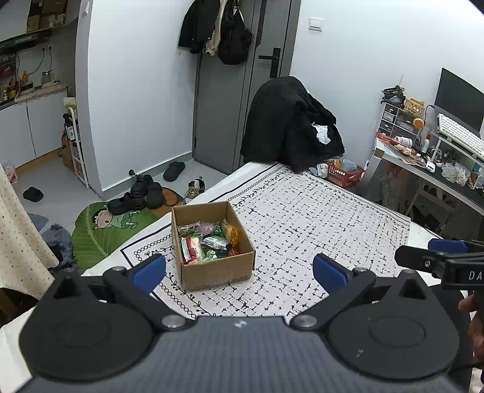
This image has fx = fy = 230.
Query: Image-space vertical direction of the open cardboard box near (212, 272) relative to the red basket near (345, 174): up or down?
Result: Down
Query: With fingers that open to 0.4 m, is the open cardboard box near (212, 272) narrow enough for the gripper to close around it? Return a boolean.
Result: True
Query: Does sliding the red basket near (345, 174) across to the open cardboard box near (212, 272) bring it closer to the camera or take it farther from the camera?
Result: Closer
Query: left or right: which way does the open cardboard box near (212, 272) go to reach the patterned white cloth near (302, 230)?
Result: Right
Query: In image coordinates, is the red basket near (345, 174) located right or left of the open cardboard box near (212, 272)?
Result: Right
